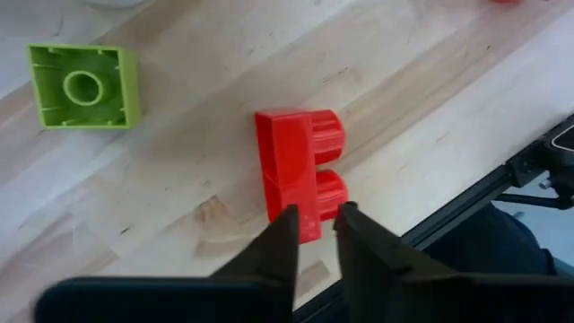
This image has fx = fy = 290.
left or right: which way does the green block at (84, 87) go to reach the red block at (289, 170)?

right

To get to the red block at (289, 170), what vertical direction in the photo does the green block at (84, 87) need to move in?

down

